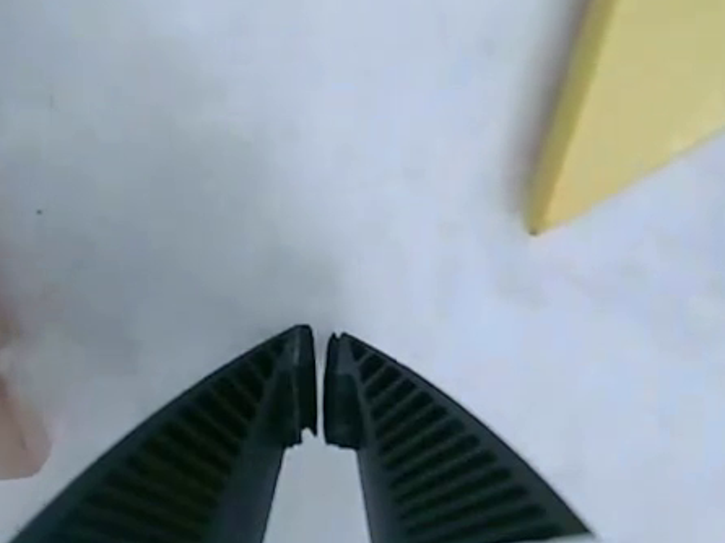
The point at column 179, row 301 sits 12 centimeters from the camera.
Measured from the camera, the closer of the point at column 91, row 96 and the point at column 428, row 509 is the point at column 428, row 509.
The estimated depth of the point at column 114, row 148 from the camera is 11 centimeters.
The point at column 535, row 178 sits 11 centimeters from the camera.
